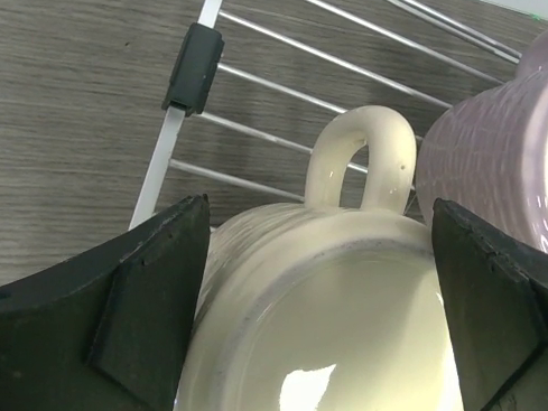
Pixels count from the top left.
How far must the fingertips go to be at the cream mug @ (318, 346)? Reply in plain English.
Answer:
The gap is 1.5 in.
